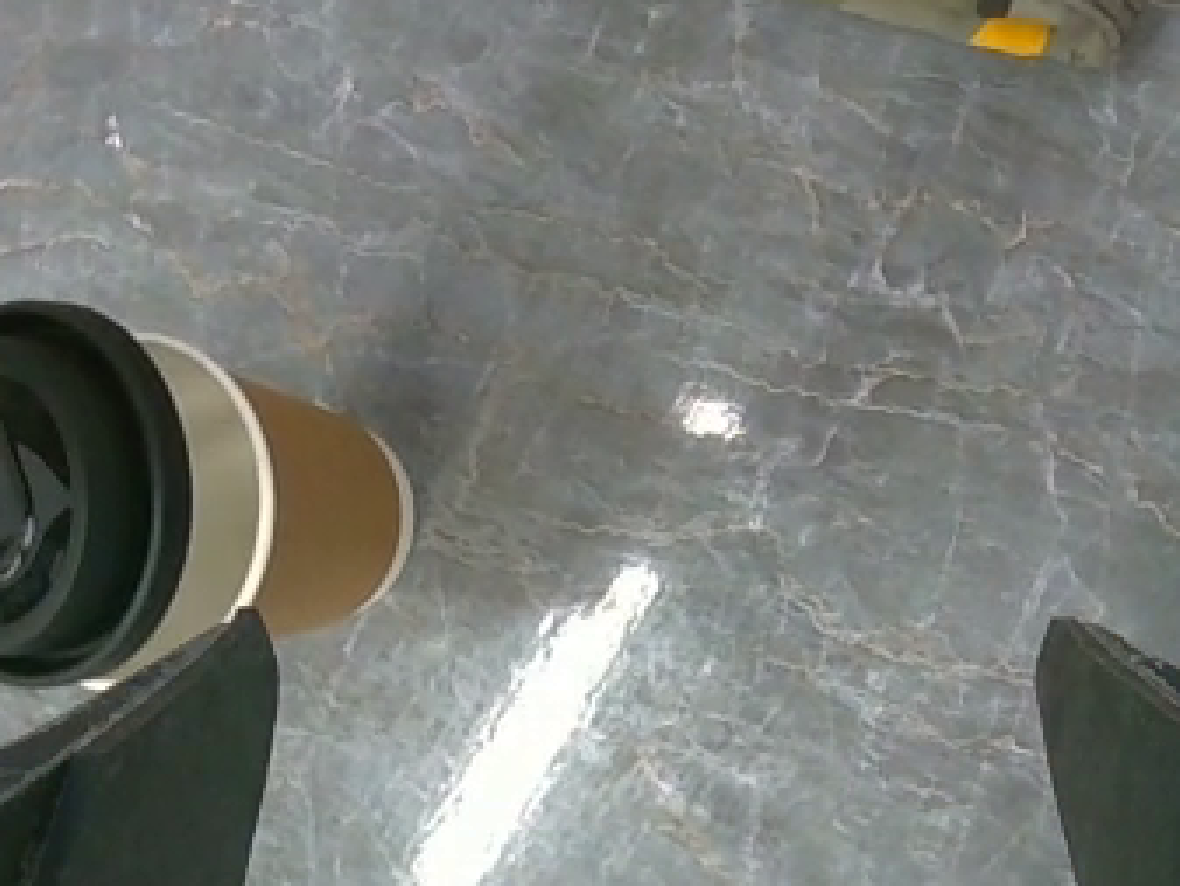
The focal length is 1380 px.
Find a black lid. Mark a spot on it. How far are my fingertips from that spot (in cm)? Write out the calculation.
Where the fingertips would meet: pixel (655, 660), depth ≈ 14.9 cm
Black lid: pixel (29, 537), depth ≈ 29.4 cm
Ahead = object depth − fingertip depth = 29.4 − 14.9 = 14.5 cm
Right of the fingertips ≈ -13.7 cm
Down from the fingertips ≈ -0.6 cm
Total distance = √(ahead² + right² + down²) = √(14.5² + (-13.7)² + (-0.6)²) = 20.0 cm
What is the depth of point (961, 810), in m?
0.354
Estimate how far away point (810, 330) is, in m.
0.377
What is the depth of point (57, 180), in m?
0.472
